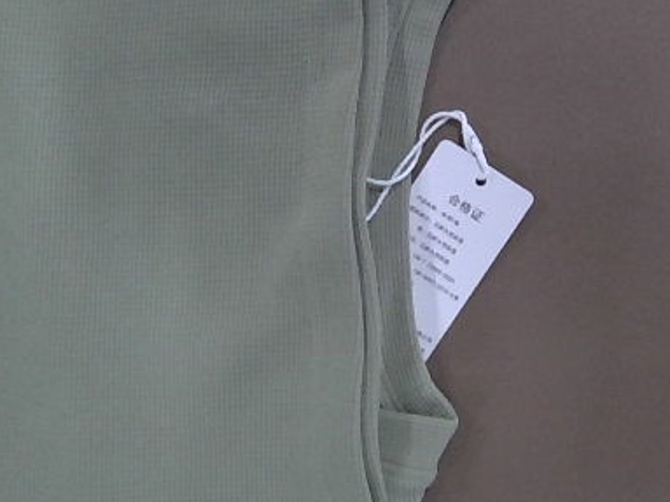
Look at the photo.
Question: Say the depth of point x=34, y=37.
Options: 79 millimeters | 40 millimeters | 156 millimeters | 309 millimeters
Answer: 309 millimeters

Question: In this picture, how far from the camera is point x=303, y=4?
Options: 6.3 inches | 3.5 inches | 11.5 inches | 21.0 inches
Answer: 11.5 inches

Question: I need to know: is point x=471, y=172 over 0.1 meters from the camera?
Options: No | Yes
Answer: Yes

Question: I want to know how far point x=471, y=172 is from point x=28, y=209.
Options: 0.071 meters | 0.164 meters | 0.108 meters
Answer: 0.164 meters

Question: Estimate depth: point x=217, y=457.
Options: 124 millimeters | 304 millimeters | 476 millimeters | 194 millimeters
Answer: 304 millimeters

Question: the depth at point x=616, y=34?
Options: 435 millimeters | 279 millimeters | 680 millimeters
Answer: 279 millimeters

